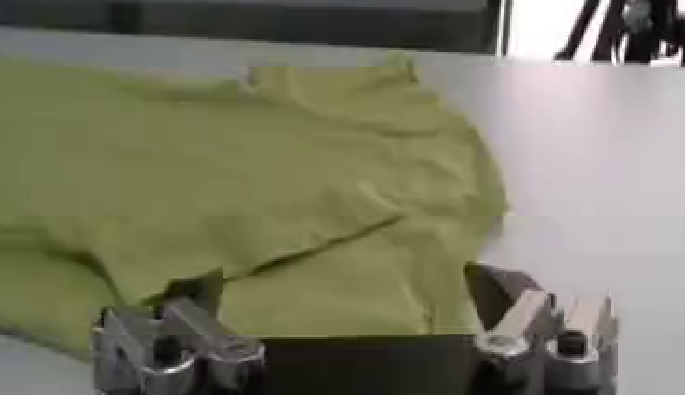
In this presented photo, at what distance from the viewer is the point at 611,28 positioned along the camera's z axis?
3.262 ft

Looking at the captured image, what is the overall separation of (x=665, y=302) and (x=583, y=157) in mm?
136

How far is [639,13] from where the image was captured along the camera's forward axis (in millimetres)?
956

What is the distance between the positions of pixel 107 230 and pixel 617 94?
0.391m

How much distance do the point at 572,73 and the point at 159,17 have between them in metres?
1.221

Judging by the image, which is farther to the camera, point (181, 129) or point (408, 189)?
point (181, 129)

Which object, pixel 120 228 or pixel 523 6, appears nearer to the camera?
pixel 120 228

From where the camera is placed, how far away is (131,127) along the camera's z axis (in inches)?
18.84

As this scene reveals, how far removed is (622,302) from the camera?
300 mm

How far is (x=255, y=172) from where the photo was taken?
415 mm

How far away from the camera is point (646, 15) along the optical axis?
94.3cm

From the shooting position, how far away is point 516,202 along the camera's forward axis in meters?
0.372

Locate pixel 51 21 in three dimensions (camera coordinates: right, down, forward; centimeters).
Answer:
(-62.7, -37.8, 129.0)

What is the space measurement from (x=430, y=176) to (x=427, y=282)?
0.100m

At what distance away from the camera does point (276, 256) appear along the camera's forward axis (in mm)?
339

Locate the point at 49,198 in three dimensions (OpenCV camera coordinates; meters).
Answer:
(-0.192, 0.000, 0.400)

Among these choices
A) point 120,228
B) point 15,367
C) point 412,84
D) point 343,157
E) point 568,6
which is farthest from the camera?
point 568,6

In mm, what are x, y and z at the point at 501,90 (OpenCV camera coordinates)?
(131, -88, 504)

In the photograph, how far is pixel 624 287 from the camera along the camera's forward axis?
309mm

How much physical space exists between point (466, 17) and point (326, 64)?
814 millimetres

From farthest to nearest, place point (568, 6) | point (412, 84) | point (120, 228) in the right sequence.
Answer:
1. point (568, 6)
2. point (412, 84)
3. point (120, 228)

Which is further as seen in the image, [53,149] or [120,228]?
[53,149]

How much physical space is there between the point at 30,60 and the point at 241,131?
0.977ft
